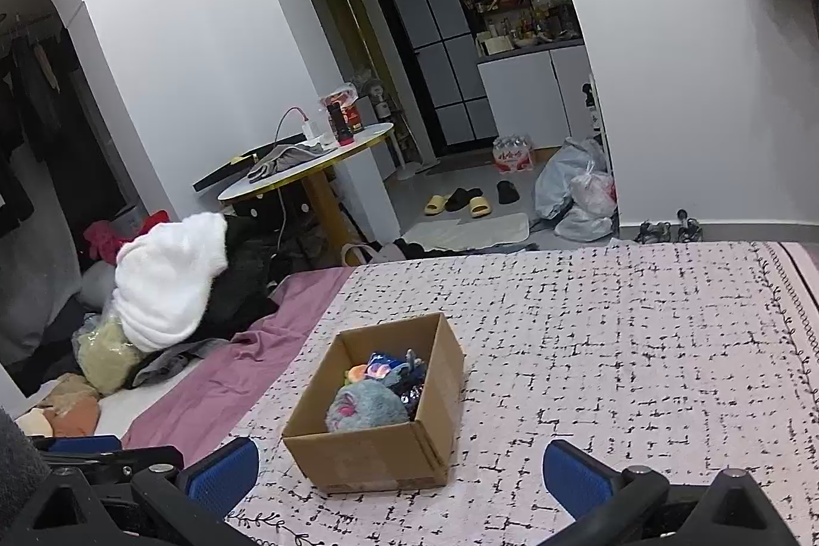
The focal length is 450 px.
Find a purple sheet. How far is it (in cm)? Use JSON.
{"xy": [206, 405], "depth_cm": 74.9}
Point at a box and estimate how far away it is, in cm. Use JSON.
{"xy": [401, 456], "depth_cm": 41.5}
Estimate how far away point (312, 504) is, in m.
0.479
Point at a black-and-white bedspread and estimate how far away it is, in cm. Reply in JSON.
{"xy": [695, 359], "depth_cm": 46.0}
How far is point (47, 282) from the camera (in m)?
2.096
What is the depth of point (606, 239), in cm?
159.5
